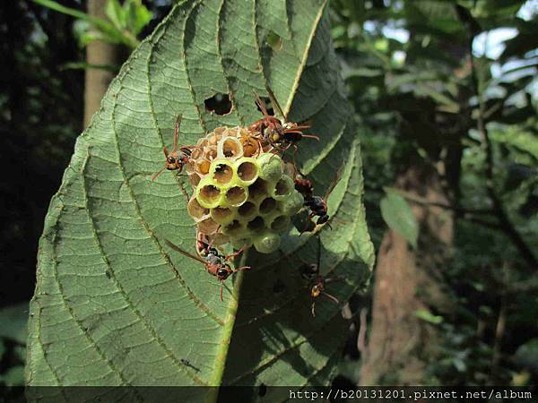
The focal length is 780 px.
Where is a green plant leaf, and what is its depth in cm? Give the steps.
Position in the image: (400, 216)
Opposite edges: (386, 189), (416, 246)
Apparent size = √((416 − 386)² + (246 − 189)²) = 64 px
Physical size ≈ 6.0 cm
Distance = focal length × physical size ÷ apparent size = 780 × 6.0 ÷ 64 = 73.1 cm
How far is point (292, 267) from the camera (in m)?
0.484
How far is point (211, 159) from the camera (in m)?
0.447
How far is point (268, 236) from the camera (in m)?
0.448
